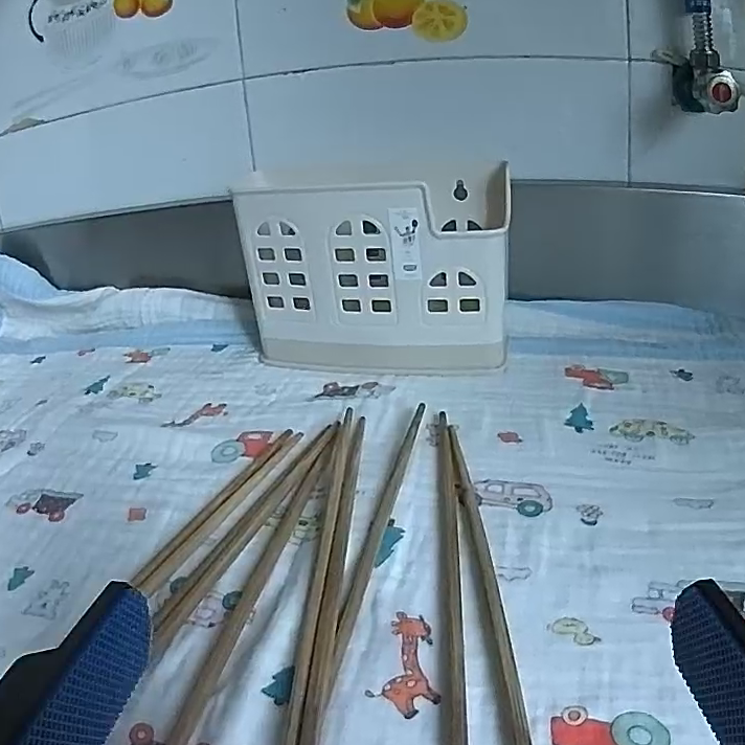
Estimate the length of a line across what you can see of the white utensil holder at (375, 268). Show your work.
True size ≈ 18.9 cm
Edge pixels: (248, 271), (507, 266)
Apparent size = √((507 − 248)² + (271 − 266)²) = 259 px
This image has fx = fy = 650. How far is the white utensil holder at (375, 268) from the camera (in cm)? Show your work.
Depth = focal length × true size ÷ apparent size = 650 × 18.9 ÷ 259 = 47.4 cm
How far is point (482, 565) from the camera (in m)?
0.294
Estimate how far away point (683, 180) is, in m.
0.498
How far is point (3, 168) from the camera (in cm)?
57.9
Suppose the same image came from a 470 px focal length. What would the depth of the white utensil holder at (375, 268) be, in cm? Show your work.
Depth = focal length × true size ÷ apparent size = 470 × 18.9 ÷ 259 = 34.3 cm
